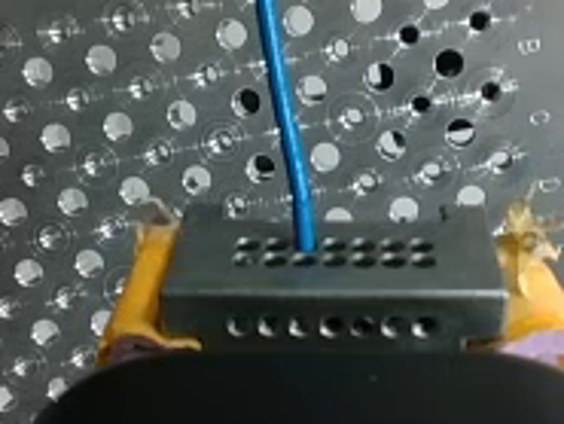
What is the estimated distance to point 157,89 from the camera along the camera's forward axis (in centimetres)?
27.5

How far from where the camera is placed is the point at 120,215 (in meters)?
0.287

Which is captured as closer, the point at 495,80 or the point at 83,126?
the point at 495,80

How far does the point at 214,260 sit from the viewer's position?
11.8 centimetres

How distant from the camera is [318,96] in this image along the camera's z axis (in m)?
0.267

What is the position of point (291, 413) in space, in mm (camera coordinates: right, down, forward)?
(1, 18, 80)

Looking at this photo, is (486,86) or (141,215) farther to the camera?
(141,215)

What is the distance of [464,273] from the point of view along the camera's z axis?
0.371 ft

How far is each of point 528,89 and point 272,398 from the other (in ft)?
0.642

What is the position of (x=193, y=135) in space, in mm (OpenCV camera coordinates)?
(-27, -23, 277)

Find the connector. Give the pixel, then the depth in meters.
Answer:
(327, 285), 0.112 meters

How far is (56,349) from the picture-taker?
30.2 cm

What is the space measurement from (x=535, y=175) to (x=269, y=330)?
168 mm

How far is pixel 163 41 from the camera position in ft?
0.892

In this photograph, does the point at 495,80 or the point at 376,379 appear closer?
the point at 376,379

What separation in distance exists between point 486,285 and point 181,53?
17.8 centimetres

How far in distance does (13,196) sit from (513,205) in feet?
0.506

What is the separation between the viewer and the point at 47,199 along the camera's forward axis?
0.950 ft
